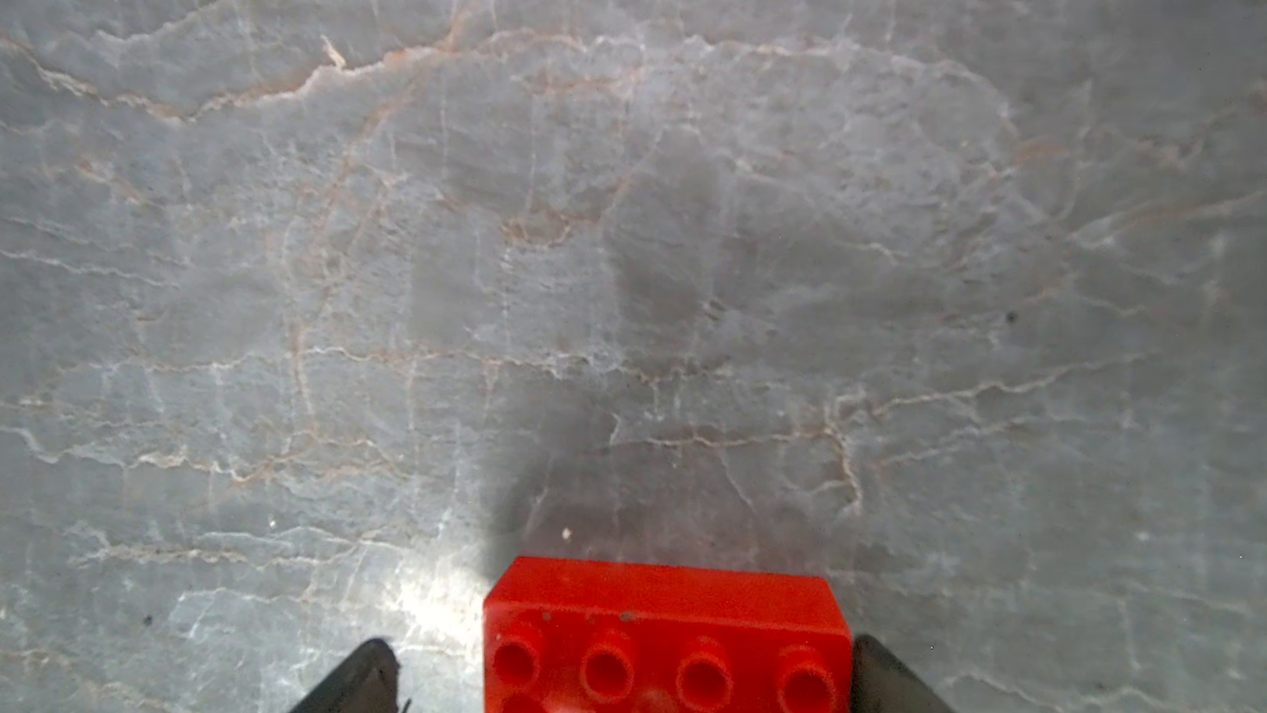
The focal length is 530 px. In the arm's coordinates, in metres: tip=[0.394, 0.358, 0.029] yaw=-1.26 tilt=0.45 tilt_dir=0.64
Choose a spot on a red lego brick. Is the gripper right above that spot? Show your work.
Red lego brick: pixel (665, 683)
Spot straight below the gripper: (624, 663)
Offset right in the image ≈ 0.009 m
Offset up in the image ≈ 0.000 m
Image right, in the arm's axes = (cos(yaw), sin(yaw)) = (cos(-1.26), sin(-1.26)) = (0.306, -0.952)
Image up, in the arm's axes = (-sin(yaw), cos(yaw)) = (0.952, 0.306)
Move = offset right × image right + offset up × image up = 0.009 × (0.306, -0.952) + 0.000 × (0.952, 0.306) = (0.003, -0.009) m
Target = tip + move = (0.394, 0.358) + (0.003, -0.009) = (0.397, 0.349) m
Length of the move = √(0.003² + (-0.009)²) = 0.009 m
Lined up (within 0.02 m)? 0.009 < 0.02, so yes
